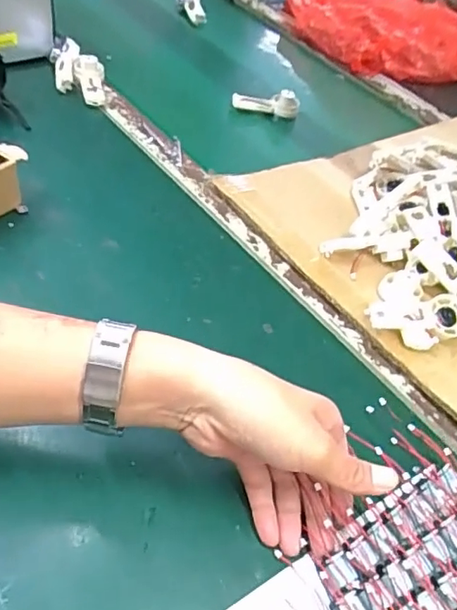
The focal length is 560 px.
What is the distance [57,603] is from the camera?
12.99 inches

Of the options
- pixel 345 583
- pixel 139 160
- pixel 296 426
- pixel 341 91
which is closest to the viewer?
pixel 296 426

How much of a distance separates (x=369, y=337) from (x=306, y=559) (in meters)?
0.219

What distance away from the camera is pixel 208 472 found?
1.369ft

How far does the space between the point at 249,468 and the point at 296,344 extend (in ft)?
0.528

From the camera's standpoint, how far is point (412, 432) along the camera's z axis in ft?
1.384

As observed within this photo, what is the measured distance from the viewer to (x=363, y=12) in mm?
974

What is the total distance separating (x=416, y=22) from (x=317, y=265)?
66.6 centimetres

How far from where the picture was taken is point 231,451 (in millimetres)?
335

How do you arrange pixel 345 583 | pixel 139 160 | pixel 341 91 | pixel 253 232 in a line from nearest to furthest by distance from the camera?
pixel 345 583 → pixel 253 232 → pixel 139 160 → pixel 341 91

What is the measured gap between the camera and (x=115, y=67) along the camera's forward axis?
0.880 metres

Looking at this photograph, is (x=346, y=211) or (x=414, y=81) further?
(x=414, y=81)

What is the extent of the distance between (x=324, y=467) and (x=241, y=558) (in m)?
0.104

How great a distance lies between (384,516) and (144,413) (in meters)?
0.190

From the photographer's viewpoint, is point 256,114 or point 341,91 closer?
point 256,114

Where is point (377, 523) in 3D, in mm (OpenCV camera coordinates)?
(103, 151, 380)

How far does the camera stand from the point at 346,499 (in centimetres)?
38.3

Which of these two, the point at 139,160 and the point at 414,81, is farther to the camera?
the point at 414,81

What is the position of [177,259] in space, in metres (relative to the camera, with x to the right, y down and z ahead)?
(-0.052, -0.045, 0.567)

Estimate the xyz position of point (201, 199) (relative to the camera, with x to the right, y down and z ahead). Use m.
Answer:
(-0.031, -0.117, 0.636)

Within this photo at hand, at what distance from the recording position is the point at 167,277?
1.802 ft

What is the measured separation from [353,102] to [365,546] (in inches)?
29.78

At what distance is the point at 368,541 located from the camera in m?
0.368
